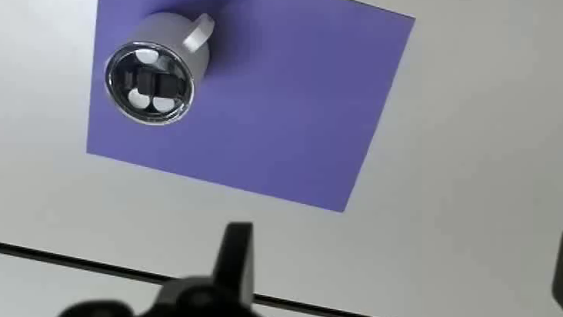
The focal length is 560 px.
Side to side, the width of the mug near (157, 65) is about 3.1 in.
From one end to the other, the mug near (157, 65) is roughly 4.6 in.
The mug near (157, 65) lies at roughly 21.1 in from the camera.
